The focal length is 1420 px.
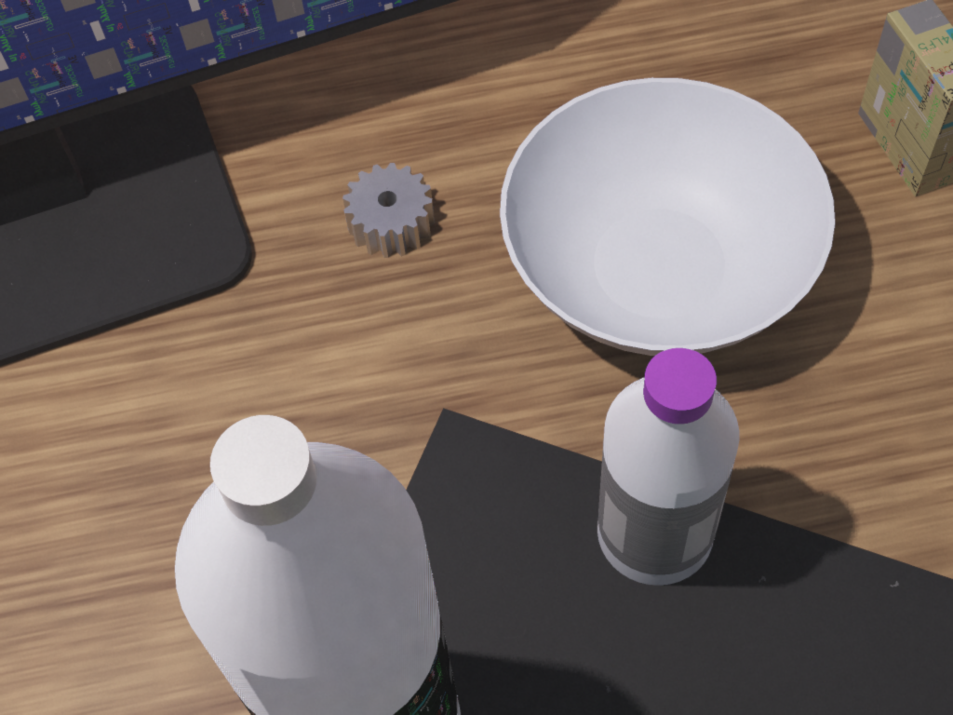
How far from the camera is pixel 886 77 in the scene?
82.2cm

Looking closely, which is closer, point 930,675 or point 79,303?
point 930,675

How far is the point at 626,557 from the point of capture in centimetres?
71.0

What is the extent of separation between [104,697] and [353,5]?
0.39m

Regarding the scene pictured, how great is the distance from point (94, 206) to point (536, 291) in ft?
0.94

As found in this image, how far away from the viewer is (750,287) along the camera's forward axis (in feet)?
2.63

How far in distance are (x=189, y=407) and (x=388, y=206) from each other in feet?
0.55

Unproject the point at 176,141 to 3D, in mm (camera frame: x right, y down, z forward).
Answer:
(-185, -133, 874)

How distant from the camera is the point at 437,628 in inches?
21.74

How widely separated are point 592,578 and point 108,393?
291 mm

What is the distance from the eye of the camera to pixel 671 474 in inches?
24.51

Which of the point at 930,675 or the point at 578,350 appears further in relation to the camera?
the point at 578,350

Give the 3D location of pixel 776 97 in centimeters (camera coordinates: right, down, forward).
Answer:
(18.6, -16.2, 88.2)

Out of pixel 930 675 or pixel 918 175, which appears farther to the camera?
pixel 918 175

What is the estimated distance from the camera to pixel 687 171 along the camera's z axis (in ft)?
2.75

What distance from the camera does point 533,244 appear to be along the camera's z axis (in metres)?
0.80

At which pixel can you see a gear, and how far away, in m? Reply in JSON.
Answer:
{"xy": [389, 209], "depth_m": 0.826}

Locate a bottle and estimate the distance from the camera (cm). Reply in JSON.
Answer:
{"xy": [313, 580], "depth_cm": 45.5}

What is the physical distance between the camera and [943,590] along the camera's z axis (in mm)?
721
